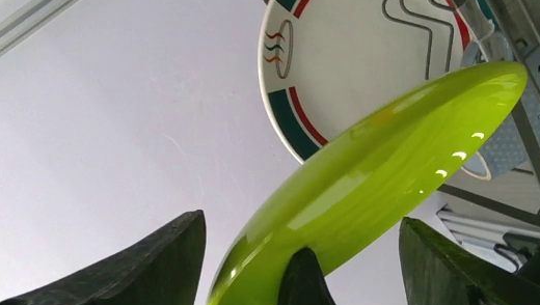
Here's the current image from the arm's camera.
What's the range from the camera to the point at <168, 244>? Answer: 11.1cm
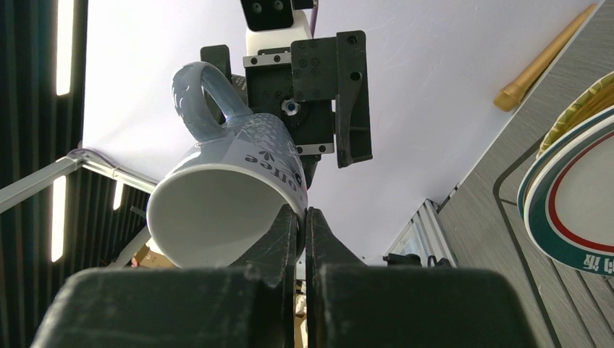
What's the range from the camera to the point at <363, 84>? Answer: 23.8cm
